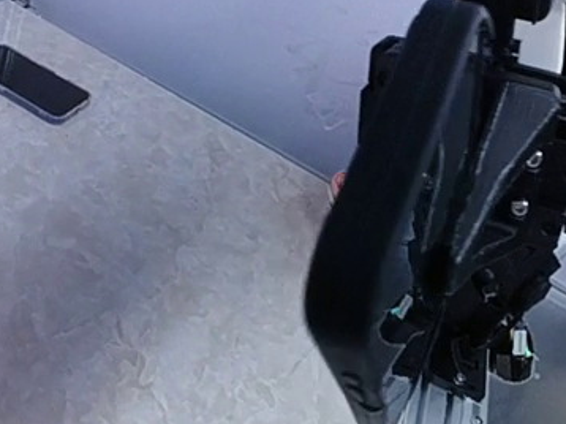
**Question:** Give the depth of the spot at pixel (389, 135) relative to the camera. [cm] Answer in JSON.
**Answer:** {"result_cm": 8.8}

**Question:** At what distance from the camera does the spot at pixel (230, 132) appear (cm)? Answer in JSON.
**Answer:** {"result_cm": 70.0}

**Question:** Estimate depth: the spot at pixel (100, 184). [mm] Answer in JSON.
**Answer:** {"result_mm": 529}

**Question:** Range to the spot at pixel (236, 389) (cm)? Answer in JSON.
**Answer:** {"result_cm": 42.2}

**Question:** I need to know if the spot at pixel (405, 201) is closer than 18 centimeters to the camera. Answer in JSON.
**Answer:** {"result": true}

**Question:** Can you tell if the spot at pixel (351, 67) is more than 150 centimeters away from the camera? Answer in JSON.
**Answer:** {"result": false}

